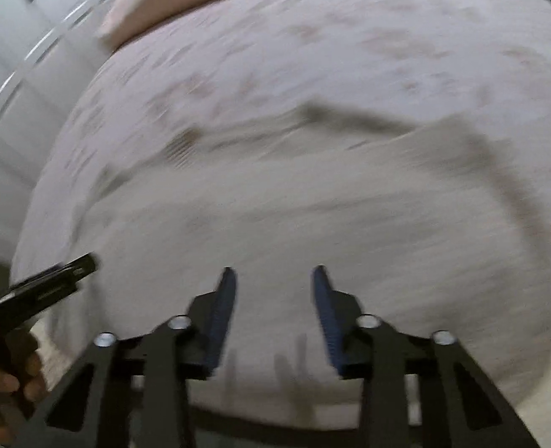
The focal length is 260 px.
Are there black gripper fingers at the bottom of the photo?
Yes, there are.
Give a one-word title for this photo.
Cloth
Which is nearer to us in this shot, the point at pixel (x=295, y=206) or the surface at (x=230, y=97)?
The point at pixel (x=295, y=206).
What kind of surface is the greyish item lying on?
A pale, patterned fabric surface
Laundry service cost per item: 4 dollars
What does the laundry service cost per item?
4 dollars
